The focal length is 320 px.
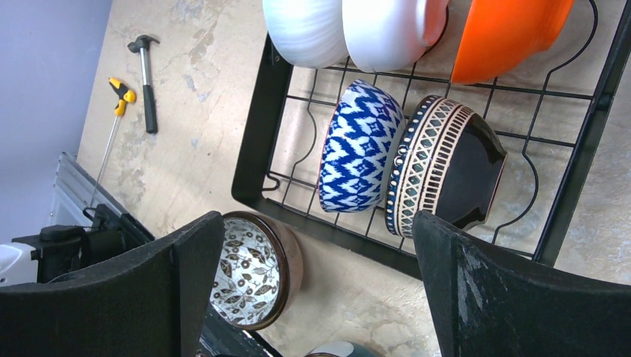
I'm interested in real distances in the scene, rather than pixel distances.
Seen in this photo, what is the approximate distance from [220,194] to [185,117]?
0.139 m

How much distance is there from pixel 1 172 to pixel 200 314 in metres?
0.775

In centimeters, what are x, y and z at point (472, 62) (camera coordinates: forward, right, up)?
(21.3, 10.0, 8.1)

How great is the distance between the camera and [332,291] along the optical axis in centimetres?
36.8

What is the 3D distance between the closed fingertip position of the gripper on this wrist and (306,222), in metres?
0.185

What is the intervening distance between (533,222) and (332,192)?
0.567ft

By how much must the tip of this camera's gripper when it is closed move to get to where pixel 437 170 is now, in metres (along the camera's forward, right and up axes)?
(0.050, 0.074, 0.023)

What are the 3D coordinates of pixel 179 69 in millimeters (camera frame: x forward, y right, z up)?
(504, -223, 180)

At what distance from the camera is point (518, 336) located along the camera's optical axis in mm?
71

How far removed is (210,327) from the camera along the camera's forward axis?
466 millimetres

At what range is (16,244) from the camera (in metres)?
0.424

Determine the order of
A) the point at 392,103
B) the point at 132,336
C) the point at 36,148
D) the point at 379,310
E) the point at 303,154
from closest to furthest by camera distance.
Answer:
the point at 132,336 → the point at 392,103 → the point at 379,310 → the point at 303,154 → the point at 36,148

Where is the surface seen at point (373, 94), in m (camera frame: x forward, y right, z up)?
(0.244, 0.039, 0.068)

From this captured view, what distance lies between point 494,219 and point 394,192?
13.0cm

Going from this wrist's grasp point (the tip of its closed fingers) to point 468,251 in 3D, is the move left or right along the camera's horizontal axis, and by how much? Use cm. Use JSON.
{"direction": "right", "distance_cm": 4.5}

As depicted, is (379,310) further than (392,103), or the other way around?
(379,310)

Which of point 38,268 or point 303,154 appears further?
point 38,268

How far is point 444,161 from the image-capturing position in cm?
19.9

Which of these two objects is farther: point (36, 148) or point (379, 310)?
point (36, 148)

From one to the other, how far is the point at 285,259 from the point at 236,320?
9.9cm

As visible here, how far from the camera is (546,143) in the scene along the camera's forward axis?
263 mm

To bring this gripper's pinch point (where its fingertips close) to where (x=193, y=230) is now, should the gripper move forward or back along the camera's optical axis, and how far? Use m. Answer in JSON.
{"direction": "back", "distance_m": 0.035}

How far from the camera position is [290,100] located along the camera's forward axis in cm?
39.6

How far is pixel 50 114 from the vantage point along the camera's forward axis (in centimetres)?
64.4

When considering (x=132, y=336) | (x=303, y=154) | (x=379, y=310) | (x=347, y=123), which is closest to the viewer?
(x=132, y=336)

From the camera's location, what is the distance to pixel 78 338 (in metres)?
0.061

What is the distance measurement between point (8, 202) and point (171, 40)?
1.670 feet
